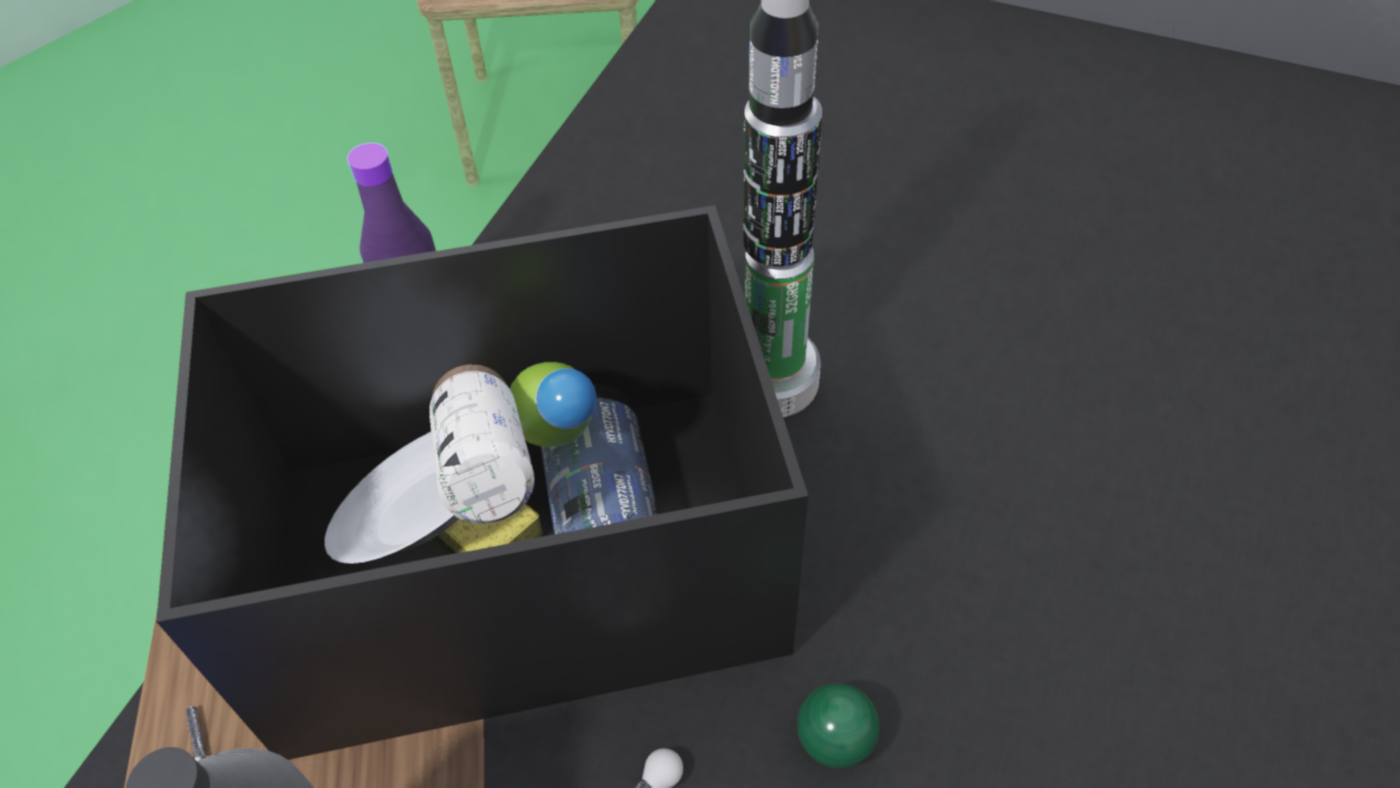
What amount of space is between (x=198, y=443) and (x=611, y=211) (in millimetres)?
523

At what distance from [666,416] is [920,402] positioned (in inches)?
8.78

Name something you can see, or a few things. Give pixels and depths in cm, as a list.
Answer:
- plate (391, 508): 89.9 cm
- bolt (195, 733): 82.4 cm

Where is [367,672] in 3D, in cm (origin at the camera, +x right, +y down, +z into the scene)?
(-21.6, 18.1, 74.3)

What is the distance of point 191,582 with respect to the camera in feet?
2.27

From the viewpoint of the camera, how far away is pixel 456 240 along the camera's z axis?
8.171 feet

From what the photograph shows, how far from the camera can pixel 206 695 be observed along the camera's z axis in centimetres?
85.1

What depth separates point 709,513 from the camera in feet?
2.23

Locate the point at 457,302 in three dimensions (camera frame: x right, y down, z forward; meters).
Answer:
(-0.181, -0.068, 0.856)

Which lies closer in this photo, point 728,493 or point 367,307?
point 367,307

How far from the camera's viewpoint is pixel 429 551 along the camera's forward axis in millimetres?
919

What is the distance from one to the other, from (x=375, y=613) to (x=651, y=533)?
17.3 centimetres

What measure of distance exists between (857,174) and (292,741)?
757mm

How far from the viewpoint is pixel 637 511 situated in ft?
2.79

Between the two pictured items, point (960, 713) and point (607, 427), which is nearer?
point (960, 713)

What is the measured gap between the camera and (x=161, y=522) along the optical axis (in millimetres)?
2064

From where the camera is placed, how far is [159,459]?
2.15 meters

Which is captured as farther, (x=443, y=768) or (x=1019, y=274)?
(x=1019, y=274)
